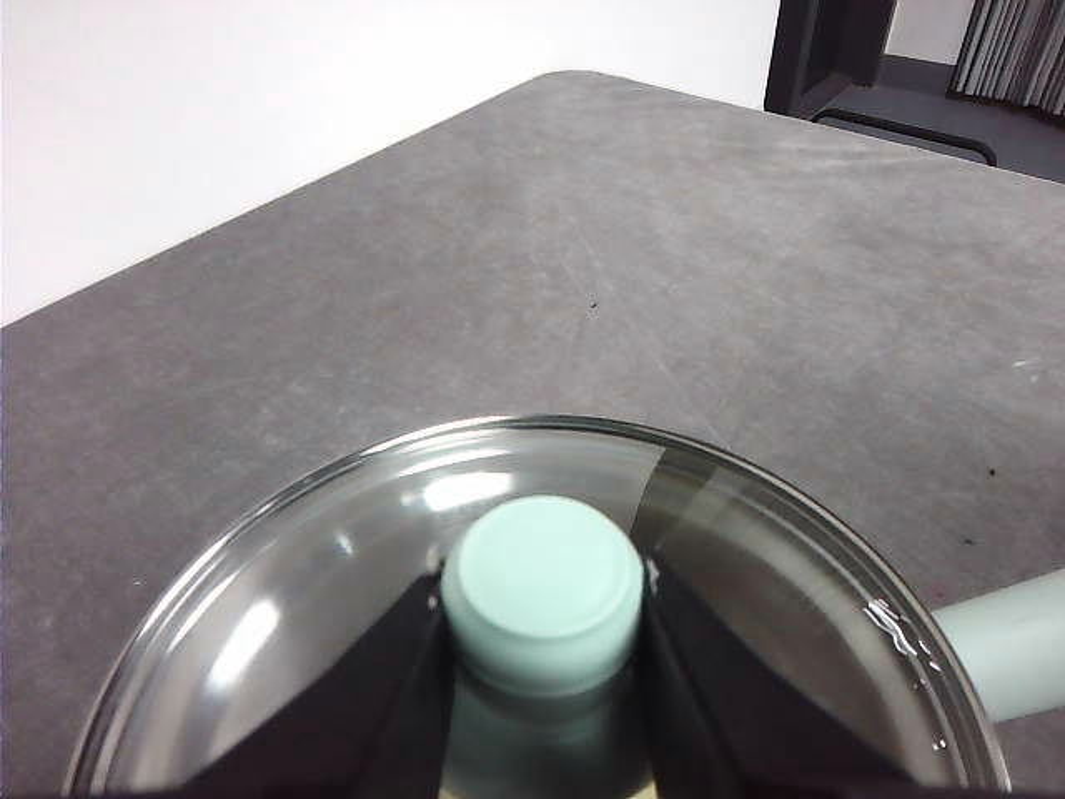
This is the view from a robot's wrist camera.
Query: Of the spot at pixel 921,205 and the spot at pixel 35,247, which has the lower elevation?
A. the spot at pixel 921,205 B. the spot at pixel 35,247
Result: A
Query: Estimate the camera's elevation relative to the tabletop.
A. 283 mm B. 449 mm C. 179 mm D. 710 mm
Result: A
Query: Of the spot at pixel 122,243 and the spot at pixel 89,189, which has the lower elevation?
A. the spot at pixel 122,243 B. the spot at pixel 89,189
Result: A
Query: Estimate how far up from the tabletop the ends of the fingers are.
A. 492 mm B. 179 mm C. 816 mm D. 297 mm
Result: B
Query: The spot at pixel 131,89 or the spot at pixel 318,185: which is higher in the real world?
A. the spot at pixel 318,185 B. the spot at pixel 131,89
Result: B
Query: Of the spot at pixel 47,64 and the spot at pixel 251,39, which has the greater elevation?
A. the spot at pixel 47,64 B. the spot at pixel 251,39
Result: A
